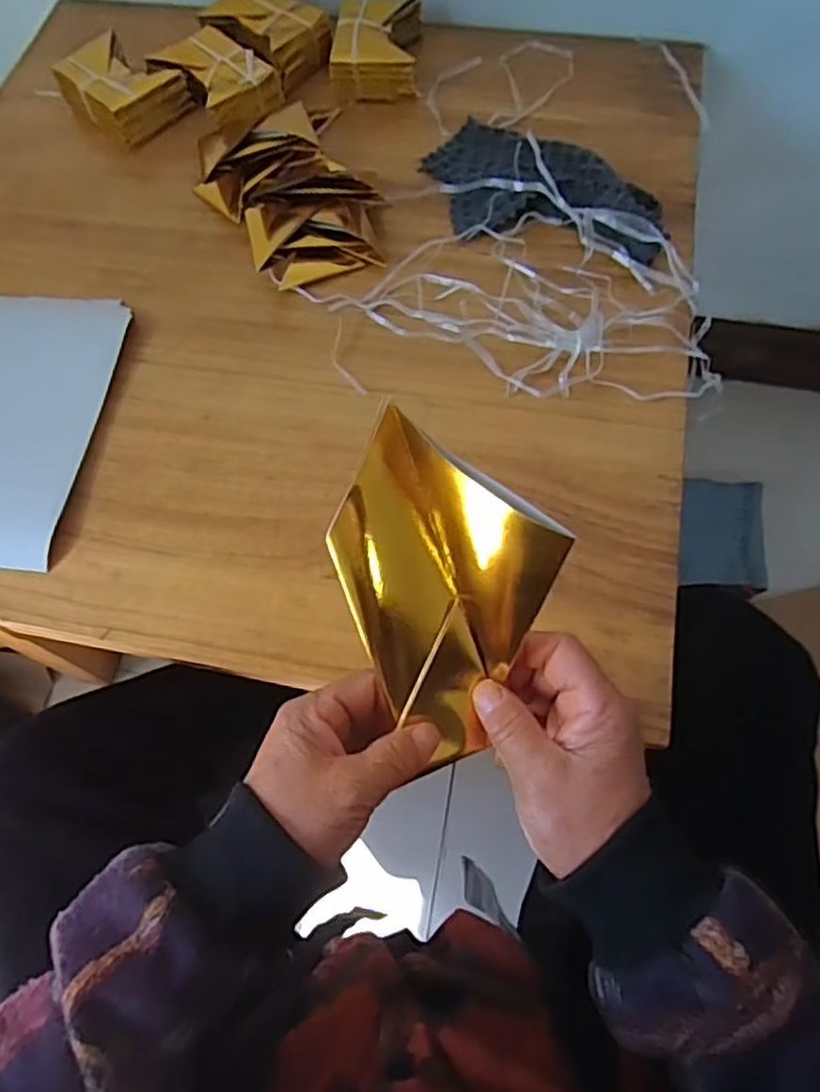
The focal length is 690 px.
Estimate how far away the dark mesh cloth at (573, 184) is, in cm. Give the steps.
Edge pixels: (418, 167), (663, 228)
Physical size ≈ 20.6 cm
Size in pixels = √((663 - 418)² + (228 - 167)²) = 252 px
Depth = focal length × physical size / size in pixels = 690 × 20.6 / 252 = 56.4 cm
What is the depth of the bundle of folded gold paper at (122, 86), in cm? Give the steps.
Edge pixels: (91, 40), (157, 135)
Physical size ≈ 10.5 cm
Size in pixels = √((157 - 91)² + (135 - 40)²) = 116 px
Depth = focal length × physical size / size in pixels = 690 × 10.5 / 116 = 62.5 cm
